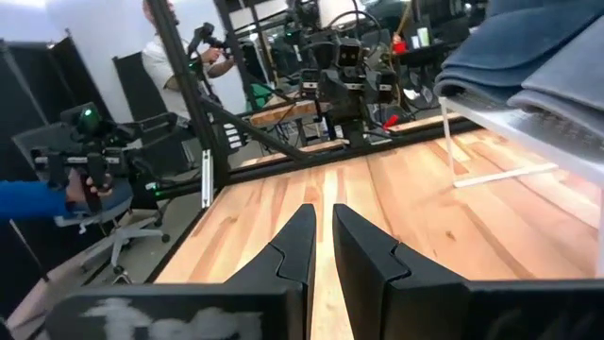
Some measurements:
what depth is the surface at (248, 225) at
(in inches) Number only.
23.3

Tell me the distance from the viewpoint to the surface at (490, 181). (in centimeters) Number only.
50.1

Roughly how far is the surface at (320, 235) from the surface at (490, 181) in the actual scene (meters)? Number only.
0.293

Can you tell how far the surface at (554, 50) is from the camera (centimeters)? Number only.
30.2

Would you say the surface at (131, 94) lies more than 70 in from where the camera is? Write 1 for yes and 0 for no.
1

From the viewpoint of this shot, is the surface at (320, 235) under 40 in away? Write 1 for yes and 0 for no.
1

